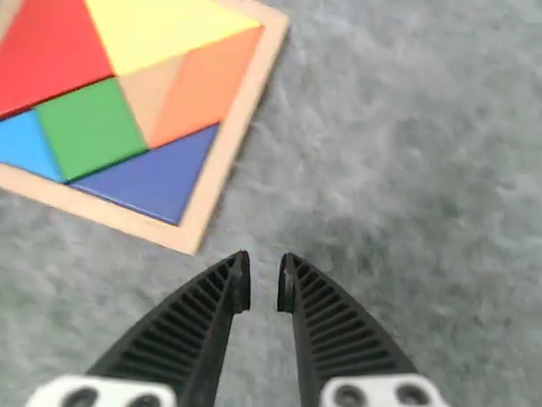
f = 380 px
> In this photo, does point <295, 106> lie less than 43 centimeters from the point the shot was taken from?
yes
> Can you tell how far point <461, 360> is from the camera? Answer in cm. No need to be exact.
Somewhere near 18 centimeters.
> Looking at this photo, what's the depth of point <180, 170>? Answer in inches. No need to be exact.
It's 7 inches away.
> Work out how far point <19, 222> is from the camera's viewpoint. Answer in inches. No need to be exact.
Estimated at 6 inches.
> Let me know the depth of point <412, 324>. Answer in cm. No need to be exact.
18 centimeters.
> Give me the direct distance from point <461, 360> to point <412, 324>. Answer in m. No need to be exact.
Best guess: 0.03 meters.
